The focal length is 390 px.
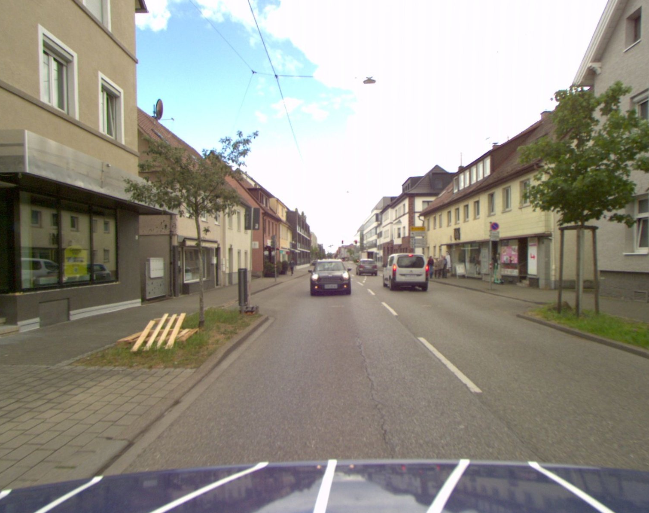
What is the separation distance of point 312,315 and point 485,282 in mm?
15071

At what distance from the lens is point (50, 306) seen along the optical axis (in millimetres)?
8867

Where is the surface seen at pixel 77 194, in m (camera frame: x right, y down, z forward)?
(-4.95, -1.23, 8.02)

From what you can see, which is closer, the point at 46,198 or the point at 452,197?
the point at 46,198

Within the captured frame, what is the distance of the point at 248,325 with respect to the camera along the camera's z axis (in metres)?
9.57

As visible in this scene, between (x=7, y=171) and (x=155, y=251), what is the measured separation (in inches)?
371

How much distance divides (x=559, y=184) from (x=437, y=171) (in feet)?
143

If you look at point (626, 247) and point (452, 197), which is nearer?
point (626, 247)

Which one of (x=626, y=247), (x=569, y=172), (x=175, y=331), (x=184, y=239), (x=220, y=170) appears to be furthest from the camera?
(x=184, y=239)

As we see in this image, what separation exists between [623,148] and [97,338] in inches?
468

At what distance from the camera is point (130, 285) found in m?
12.2

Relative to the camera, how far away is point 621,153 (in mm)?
8195

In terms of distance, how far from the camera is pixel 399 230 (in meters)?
53.0

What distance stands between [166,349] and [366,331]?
4141 millimetres

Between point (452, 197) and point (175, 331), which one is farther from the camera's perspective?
point (452, 197)

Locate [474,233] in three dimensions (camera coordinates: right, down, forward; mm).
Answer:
(10232, -1537, 26389)

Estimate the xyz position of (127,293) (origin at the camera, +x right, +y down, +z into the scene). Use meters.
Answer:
(-5.98, 1.15, 12.04)

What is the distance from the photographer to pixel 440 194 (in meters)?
39.7

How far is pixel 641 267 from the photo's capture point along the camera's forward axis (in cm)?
1172

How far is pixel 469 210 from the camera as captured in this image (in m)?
28.3

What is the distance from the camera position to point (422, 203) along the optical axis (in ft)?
156

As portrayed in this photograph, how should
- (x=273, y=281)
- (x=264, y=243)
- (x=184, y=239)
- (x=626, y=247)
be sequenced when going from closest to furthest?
(x=626, y=247)
(x=184, y=239)
(x=273, y=281)
(x=264, y=243)

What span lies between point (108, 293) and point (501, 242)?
64.3ft
